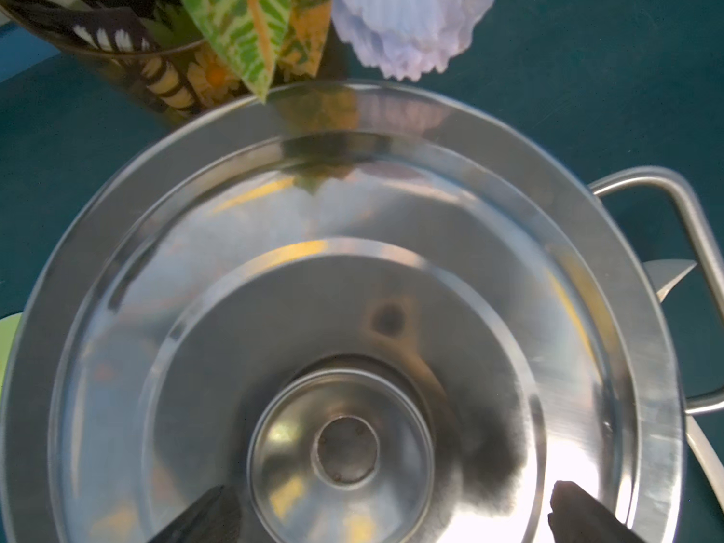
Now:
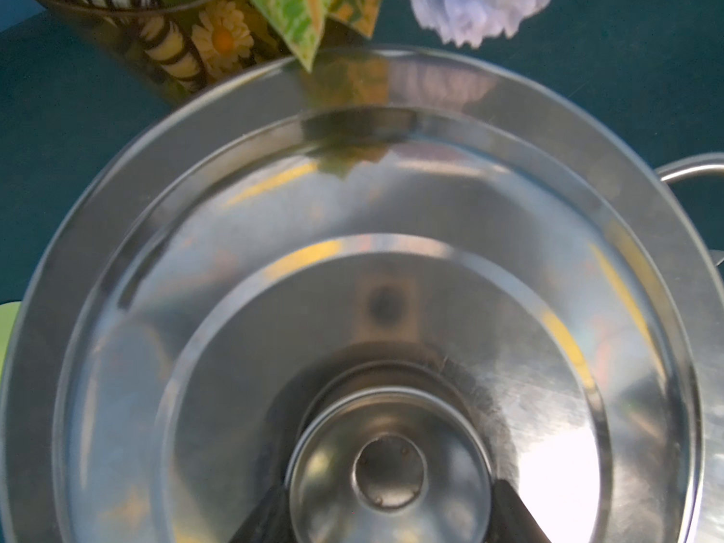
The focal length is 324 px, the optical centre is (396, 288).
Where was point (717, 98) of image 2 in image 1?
[687, 117]
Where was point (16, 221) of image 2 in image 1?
[28, 240]
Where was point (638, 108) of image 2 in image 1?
[612, 128]
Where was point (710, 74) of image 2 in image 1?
[679, 95]
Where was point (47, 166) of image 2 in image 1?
[59, 189]
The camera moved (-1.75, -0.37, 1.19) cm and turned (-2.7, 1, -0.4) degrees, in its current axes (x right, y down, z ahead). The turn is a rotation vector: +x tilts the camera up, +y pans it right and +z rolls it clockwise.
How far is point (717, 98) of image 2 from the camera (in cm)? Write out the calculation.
In image 1: (687, 117)
Lens distortion: small, but non-square pixels can throw off triangulation
Depth by eye ≈ 28.6 cm
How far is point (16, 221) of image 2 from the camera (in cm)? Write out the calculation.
In image 1: (28, 240)
Lens distortion: small
With the camera's turn undone = (28, 240) rotated by (2.7, -1, 0.4) degrees = (12, 220)
Parallax in x = 12 - 16 = -4 px, too small to triangulate
Depth by eye ≈ 27.6 cm
